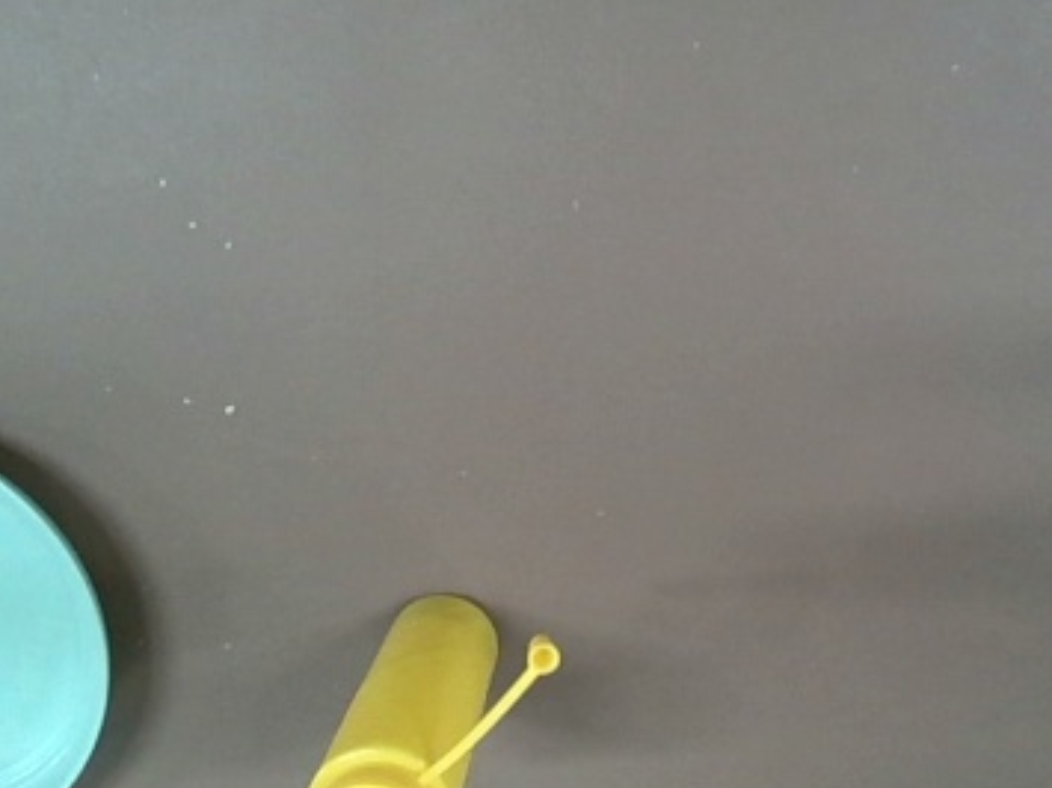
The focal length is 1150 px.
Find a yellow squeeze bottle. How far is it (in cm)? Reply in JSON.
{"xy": [389, 780], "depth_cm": 36.5}
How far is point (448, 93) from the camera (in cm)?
45.1
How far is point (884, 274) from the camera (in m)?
0.468
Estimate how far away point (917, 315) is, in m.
0.472
